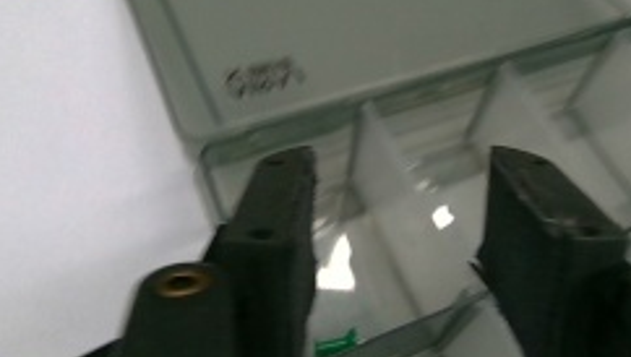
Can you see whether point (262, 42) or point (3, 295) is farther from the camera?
point (262, 42)
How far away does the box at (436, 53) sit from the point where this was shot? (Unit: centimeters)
22.0
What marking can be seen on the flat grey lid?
There is a small patch of dark, blurry marking on it that can't be read clearly.
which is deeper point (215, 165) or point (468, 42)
point (468, 42)
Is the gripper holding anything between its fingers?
No object can be seen held between the two black fingers, which are open over the clear compartments.
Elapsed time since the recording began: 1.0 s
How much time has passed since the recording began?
1.0 seconds have passed since the recording began.
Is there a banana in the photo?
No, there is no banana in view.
